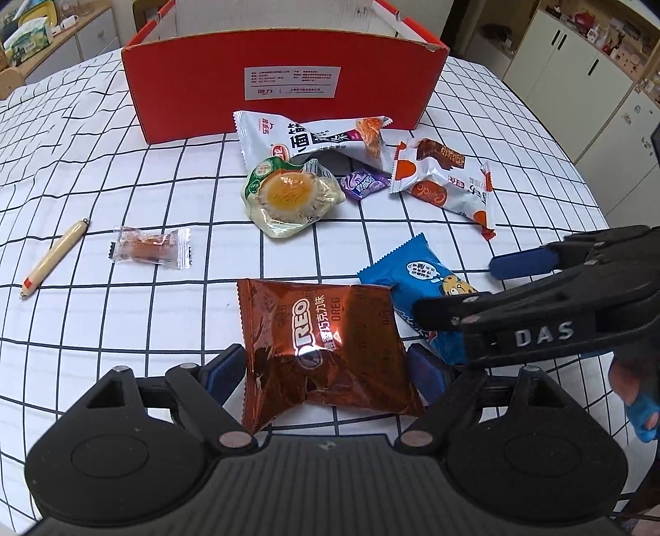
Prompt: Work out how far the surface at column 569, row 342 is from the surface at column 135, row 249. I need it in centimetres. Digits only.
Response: 24.2

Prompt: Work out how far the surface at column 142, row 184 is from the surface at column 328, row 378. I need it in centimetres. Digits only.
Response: 22.0

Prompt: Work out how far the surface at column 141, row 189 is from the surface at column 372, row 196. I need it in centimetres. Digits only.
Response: 19.6

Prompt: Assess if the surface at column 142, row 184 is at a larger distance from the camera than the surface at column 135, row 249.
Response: Yes.

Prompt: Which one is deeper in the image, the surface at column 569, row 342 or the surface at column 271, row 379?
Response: surface at column 271, row 379

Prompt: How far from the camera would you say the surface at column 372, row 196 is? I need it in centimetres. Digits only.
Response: 24.7

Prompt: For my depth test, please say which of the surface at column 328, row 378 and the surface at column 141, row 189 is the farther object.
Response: surface at column 141, row 189

